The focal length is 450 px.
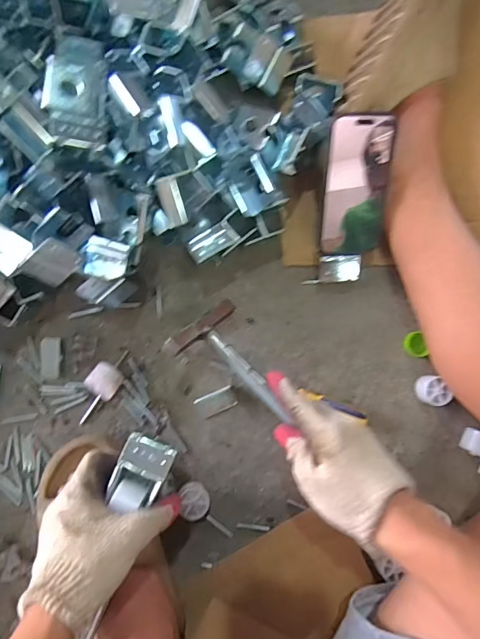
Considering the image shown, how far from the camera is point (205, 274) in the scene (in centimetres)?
53.2

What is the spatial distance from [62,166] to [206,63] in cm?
19.9

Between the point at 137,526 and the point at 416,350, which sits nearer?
the point at 137,526

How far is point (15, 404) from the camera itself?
20.08 inches

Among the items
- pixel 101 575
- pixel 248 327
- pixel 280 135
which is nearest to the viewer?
pixel 101 575

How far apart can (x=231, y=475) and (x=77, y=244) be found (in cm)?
31.2

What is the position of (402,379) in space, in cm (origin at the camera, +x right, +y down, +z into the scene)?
(20.0, 7.3, 55.0)

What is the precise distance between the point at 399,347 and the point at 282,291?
160 millimetres

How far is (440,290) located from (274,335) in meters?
0.190

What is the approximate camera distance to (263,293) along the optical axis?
0.543 meters

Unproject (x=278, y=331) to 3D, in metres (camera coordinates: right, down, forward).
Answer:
(0.046, 0.015, 0.541)

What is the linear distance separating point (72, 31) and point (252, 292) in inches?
12.59

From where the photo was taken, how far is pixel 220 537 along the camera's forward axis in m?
0.521

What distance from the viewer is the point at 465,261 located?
471mm

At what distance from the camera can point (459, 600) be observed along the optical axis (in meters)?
0.339

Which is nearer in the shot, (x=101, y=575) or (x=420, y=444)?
(x=101, y=575)

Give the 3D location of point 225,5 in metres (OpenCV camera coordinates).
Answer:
(-0.018, -0.378, 0.539)

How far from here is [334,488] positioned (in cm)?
38.0

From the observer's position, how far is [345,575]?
1.690 feet

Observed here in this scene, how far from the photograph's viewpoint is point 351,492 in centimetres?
37.4

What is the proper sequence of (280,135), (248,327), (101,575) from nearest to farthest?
1. (101,575)
2. (280,135)
3. (248,327)

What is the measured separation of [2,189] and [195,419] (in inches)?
12.47

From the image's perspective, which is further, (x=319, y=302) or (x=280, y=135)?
(x=319, y=302)
